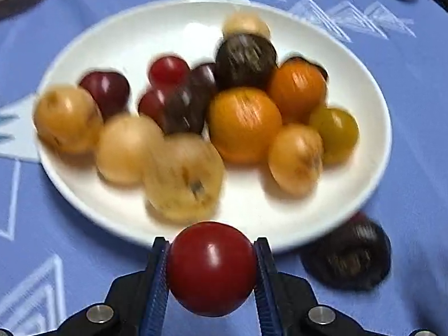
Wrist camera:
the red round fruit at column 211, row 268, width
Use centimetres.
2.8
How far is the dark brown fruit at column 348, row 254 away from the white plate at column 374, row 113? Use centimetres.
12.2
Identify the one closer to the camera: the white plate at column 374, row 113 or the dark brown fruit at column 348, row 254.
dark brown fruit
